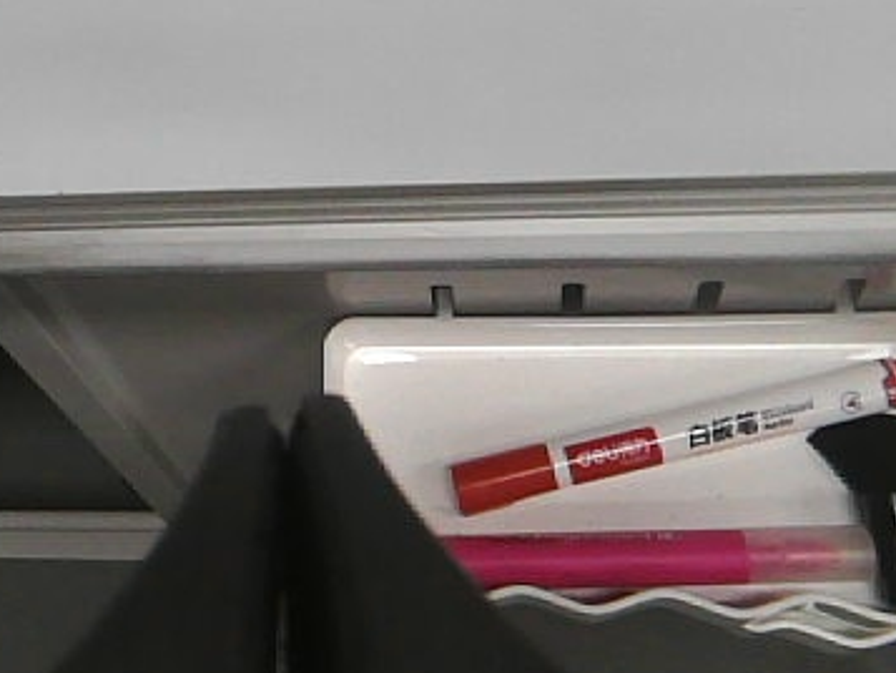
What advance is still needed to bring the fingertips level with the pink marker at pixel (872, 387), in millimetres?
226 millimetres
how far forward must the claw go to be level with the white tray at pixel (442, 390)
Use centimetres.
25.1 centimetres
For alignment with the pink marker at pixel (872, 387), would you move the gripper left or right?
right
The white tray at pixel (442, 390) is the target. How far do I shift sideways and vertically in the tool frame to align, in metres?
right: 0.052 metres; down: 0.140 metres
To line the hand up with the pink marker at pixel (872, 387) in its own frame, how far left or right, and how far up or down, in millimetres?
right: 178 millimetres; down: 125 millimetres
